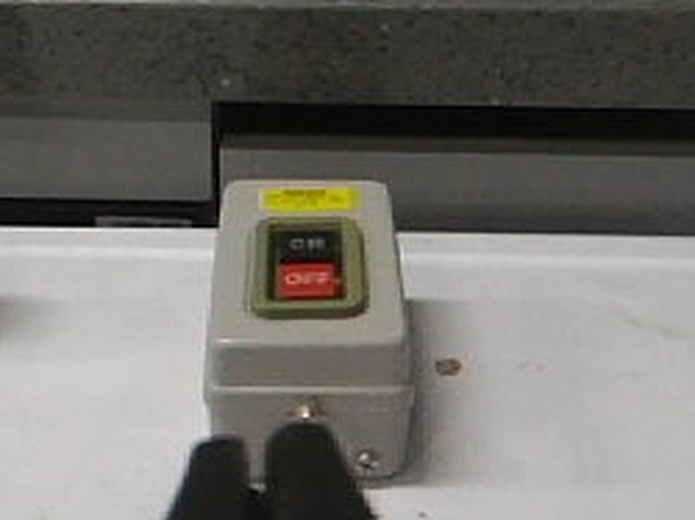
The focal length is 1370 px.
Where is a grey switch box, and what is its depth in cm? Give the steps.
Location: (312, 315)
Opposite edges: (210, 329), (413, 334)
Apparent size = √((413 − 210)² + (334 − 329)²) = 203 px
True size ≈ 5.7 cm
Depth = focal length × true size / apparent size = 1370 × 5.7 / 203 = 38.5 cm
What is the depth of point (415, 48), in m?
0.491
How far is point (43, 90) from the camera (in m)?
0.508
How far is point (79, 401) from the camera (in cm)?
43.7
